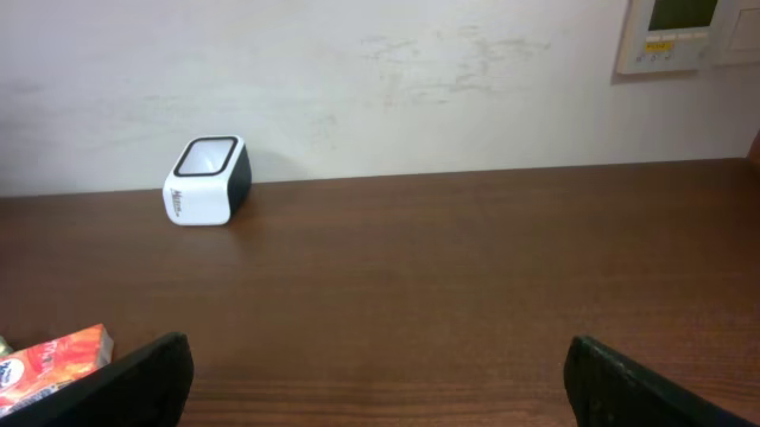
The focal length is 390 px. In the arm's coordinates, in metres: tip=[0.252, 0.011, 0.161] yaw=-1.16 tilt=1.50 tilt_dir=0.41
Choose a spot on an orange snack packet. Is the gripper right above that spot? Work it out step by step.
Orange snack packet: at (40, 368)
Going straight down, the gripper lands: below the picture
Offset right in the picture ≈ -0.261 m
Offset up in the picture ≈ 0.127 m
Picture right, in the arm's axes = (cos(yaw), sin(yaw)) = (cos(-1.16), sin(-1.16)) = (0.399, -0.917)
Picture up, in the arm's axes = (-sin(yaw), cos(yaw)) = (0.917, 0.399)
Move = offset right · picture right + offset up · picture up = -0.261 · (0.399, -0.917) + 0.127 · (0.917, 0.399) = (0.012, 0.290) m
New position = tip + move = (0.252, 0.011) + (0.012, 0.290) = (0.264, 0.301) m
Length of the move = √(0.012² + 0.290²) = 0.290 m
Lined up (within 0.02 m)? 0.290 ≥ 0.02, so no
